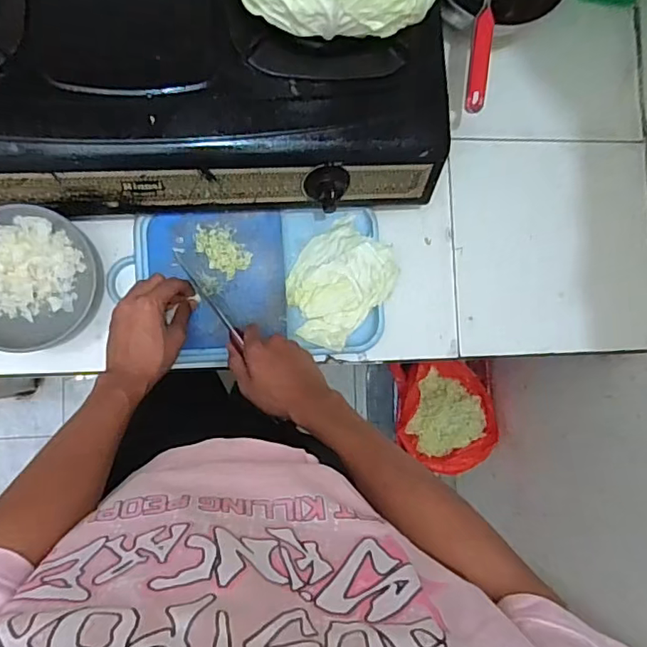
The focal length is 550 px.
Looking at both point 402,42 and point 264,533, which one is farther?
point 402,42

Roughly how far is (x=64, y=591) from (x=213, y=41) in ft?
1.796

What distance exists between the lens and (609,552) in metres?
0.927

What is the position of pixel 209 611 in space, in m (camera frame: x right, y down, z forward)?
(-0.062, 0.155, 0.288)

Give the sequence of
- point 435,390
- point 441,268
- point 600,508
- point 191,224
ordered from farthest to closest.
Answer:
point 435,390
point 600,508
point 441,268
point 191,224

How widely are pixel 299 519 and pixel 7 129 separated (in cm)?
49.4

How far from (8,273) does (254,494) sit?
0.410 meters

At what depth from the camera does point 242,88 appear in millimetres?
599

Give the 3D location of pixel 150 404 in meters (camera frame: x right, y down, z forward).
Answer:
(-0.302, 0.142, 0.933)

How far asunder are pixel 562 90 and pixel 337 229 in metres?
0.501

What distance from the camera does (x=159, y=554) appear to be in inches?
13.12

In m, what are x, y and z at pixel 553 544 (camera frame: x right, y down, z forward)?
(0.434, 0.420, 1.057)

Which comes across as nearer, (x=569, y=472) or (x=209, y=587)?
(x=209, y=587)

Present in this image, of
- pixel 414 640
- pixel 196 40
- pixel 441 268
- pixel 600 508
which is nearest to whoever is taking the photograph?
pixel 414 640

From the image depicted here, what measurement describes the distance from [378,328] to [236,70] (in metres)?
0.349

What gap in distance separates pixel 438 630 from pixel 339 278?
462 mm

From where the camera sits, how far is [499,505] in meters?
1.215

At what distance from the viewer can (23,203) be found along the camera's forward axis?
60.1cm

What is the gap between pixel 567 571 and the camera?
101.9 cm

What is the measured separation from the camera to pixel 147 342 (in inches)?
22.33

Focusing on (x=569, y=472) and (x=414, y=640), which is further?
(x=569, y=472)

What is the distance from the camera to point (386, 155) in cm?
63.6

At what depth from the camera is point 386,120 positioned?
0.635 metres
